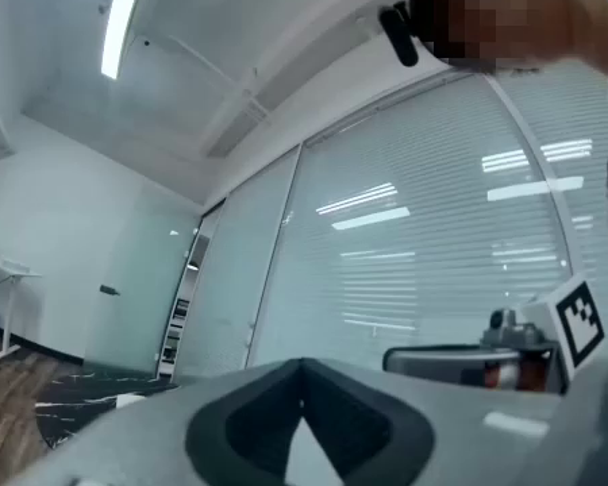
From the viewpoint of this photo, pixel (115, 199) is 6.1 feet away.
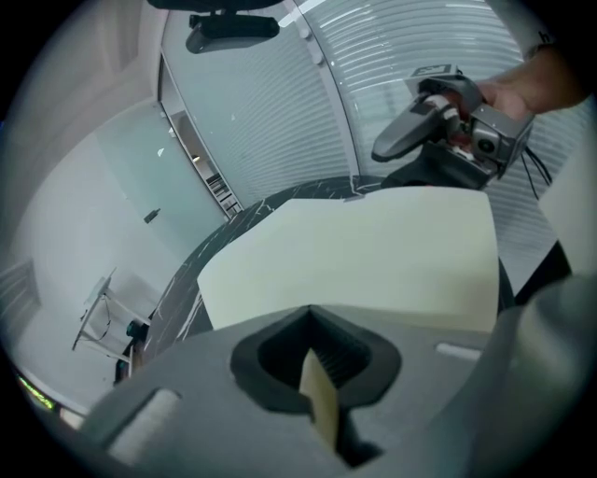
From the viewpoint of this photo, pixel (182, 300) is 0.9 feet away.
